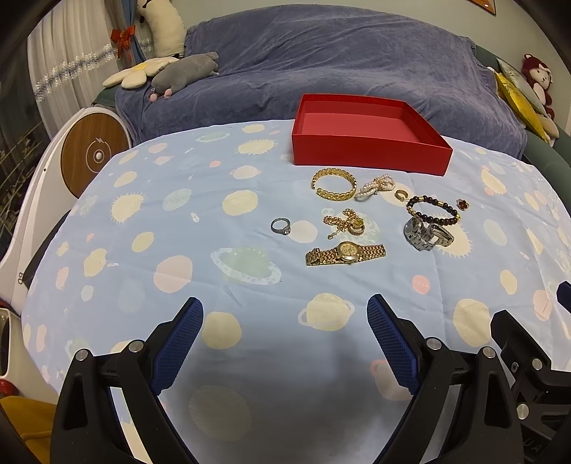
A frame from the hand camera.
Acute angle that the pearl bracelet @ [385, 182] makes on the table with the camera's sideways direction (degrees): 29°
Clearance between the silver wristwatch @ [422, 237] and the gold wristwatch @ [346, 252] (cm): 3 centimetres
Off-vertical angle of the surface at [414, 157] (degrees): 1°
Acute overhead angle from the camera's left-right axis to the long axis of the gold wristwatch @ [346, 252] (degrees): 0°
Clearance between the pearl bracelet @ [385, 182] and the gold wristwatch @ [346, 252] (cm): 6 centimetres
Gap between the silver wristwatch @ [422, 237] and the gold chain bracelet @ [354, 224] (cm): 5 centimetres
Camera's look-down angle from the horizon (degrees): 49°
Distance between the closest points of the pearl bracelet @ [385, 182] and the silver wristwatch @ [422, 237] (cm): 5 centimetres
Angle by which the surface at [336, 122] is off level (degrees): 1°
